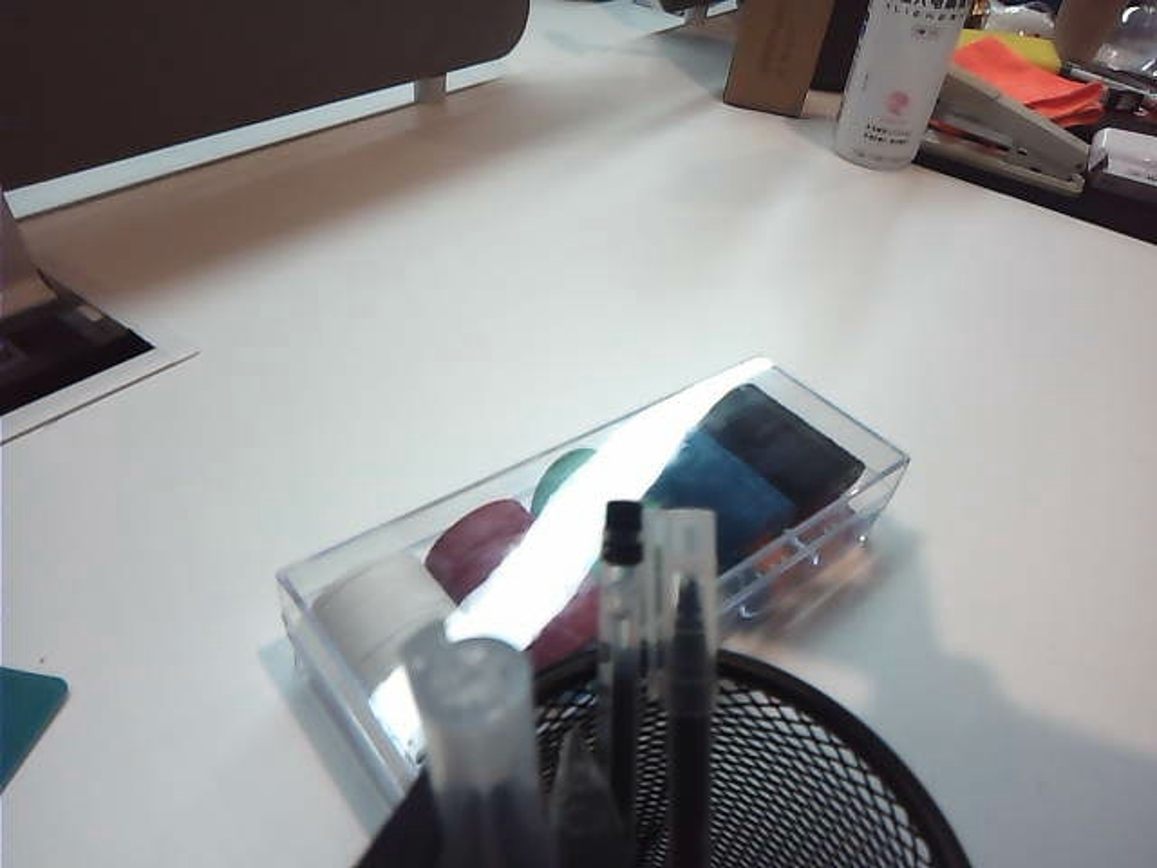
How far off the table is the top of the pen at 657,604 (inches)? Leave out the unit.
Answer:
4.8
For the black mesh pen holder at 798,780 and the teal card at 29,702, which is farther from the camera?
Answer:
teal card
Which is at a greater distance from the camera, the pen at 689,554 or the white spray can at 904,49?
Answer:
white spray can
